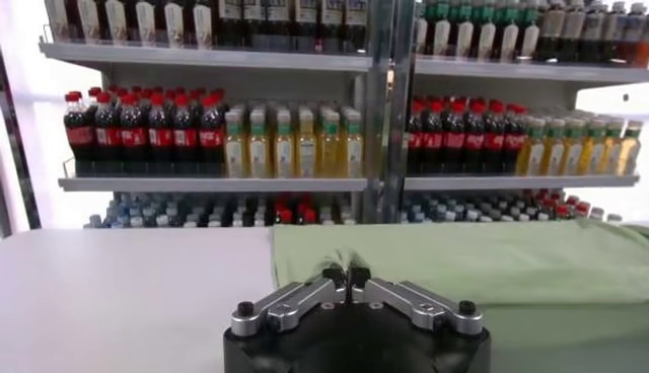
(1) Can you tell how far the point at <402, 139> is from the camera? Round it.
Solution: 0.92 m
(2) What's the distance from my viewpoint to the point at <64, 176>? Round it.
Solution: 0.95 m
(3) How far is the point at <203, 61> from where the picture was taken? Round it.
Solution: 0.93 m
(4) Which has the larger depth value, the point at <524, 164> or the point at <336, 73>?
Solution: the point at <336, 73>
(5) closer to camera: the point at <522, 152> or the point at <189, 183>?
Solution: the point at <189, 183>
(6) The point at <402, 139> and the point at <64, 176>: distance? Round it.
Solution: 0.97 m
